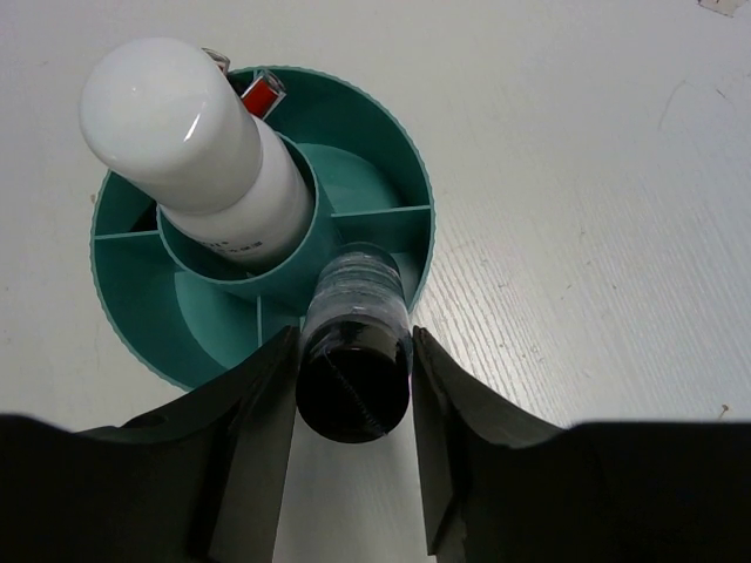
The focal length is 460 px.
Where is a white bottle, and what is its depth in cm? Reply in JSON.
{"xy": [166, 120], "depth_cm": 10.1}
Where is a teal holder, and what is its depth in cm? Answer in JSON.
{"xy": [191, 316], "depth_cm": 24.9}
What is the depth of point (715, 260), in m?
0.268
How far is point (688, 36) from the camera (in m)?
0.296
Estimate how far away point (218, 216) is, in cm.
13.0
